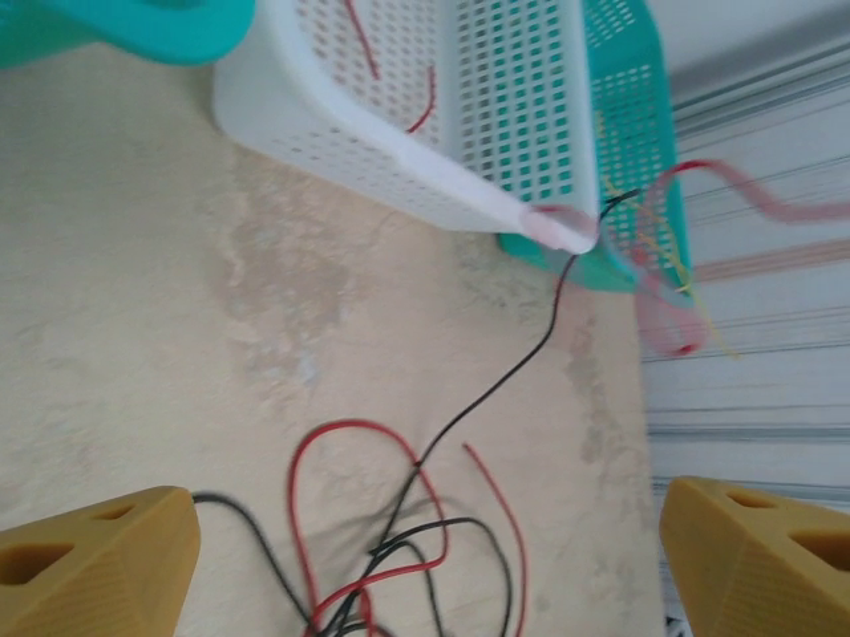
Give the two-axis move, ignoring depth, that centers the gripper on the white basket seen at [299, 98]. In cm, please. left: 4.1 centimeters, then up: 6.2 centimeters
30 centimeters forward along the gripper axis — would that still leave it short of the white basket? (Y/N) N
